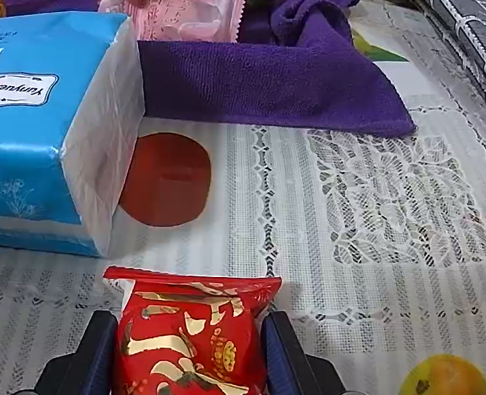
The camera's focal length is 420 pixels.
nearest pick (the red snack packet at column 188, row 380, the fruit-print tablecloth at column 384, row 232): The red snack packet
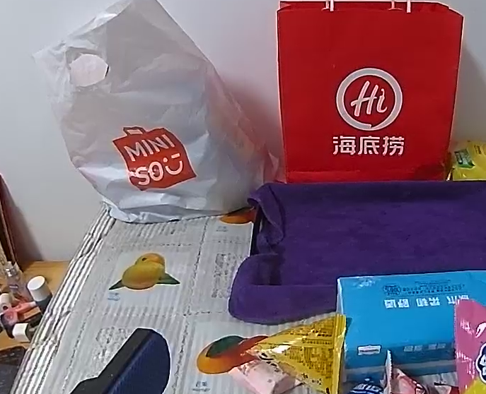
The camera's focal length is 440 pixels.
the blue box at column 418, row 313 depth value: 34.0 centimeters
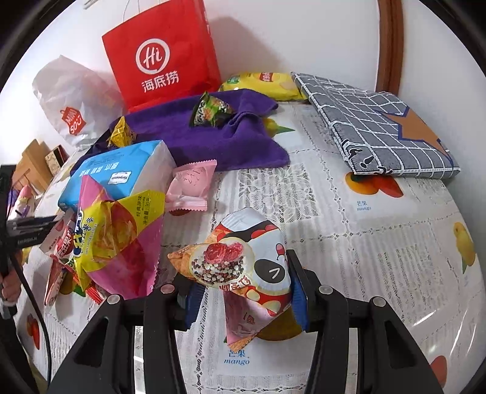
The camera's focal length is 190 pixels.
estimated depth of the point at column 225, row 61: 36.5 centimeters
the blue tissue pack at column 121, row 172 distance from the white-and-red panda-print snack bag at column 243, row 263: 14.9 centimeters
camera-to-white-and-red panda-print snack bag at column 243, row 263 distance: 8.0 centimeters
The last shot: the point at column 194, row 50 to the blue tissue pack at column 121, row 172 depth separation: 10.3 centimeters
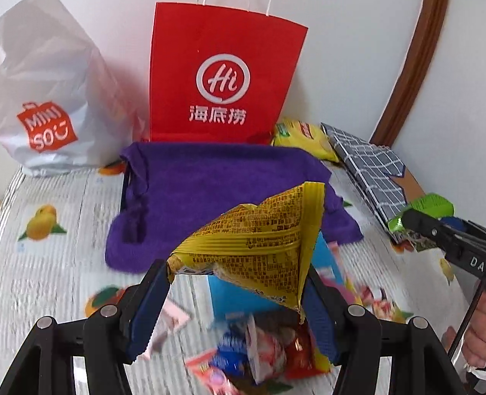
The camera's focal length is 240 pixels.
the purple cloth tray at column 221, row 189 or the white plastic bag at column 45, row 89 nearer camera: The white plastic bag
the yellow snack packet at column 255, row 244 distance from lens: 10.0 centimeters
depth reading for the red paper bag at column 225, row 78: 33.4 centimeters
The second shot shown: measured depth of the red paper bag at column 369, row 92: 52.1 centimeters
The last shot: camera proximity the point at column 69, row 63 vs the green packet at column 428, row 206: The green packet at column 428, row 206
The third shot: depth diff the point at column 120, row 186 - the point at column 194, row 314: 6.6 centimeters
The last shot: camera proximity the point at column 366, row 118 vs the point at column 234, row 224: The point at column 234, row 224
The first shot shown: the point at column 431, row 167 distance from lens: 18.6 centimeters
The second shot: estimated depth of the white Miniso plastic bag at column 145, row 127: 52.0 centimeters
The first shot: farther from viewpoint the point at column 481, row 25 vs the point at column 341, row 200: The point at column 481, row 25
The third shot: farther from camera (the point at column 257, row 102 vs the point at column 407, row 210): The point at column 257, row 102
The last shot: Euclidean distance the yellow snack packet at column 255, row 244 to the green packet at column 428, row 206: 19.0 centimeters
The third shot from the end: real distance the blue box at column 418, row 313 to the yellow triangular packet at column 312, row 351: 9.7 centimeters
